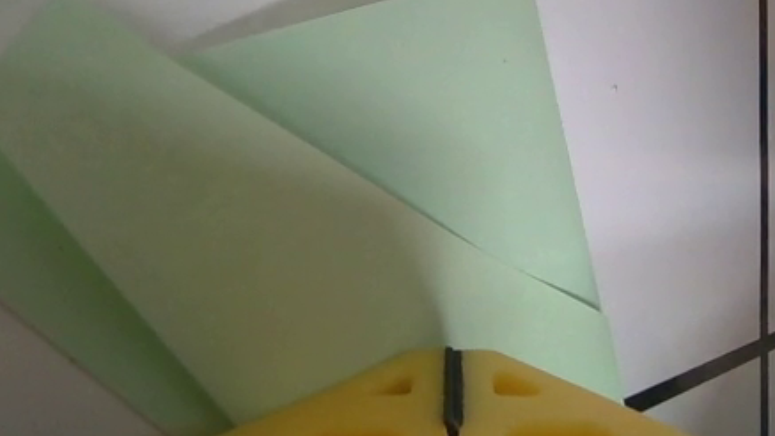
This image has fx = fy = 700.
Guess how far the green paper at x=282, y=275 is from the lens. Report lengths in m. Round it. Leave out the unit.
0.08
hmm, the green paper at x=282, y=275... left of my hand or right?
left
